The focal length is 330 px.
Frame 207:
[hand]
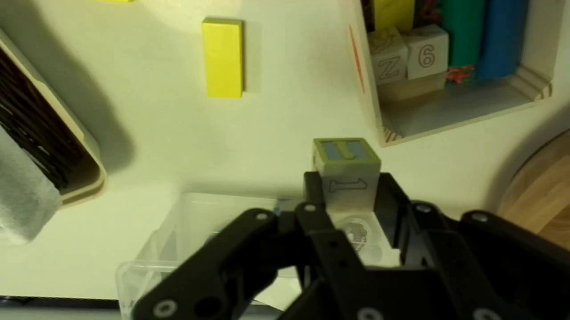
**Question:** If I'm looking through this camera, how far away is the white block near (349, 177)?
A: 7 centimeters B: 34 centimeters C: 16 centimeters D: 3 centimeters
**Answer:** C

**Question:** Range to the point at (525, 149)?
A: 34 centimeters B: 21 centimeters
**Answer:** A

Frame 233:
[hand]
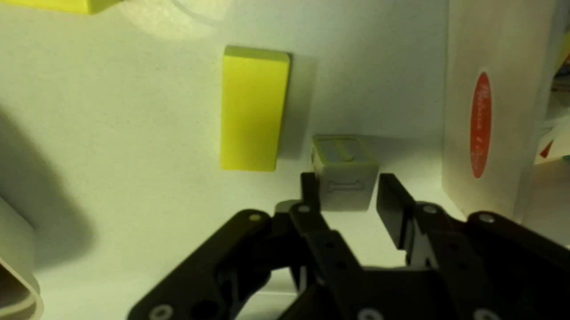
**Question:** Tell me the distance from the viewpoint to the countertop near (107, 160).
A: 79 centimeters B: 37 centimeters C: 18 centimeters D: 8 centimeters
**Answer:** C

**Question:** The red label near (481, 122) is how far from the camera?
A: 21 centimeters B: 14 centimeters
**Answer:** B

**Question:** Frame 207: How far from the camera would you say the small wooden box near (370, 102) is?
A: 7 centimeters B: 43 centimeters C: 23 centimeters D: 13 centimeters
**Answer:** C

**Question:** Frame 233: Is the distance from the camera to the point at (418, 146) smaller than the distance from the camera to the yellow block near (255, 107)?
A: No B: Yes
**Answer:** A

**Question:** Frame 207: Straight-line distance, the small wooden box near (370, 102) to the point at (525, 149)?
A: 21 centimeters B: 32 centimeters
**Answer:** A

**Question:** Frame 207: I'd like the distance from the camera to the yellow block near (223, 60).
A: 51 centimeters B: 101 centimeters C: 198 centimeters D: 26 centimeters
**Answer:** D

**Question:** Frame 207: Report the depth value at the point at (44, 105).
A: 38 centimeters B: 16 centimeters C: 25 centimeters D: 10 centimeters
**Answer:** C

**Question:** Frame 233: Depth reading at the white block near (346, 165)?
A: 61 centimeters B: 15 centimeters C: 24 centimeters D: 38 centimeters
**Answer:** B

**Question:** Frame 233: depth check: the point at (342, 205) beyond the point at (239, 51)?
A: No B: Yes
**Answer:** B

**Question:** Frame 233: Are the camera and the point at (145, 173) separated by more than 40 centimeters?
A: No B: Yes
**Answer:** A

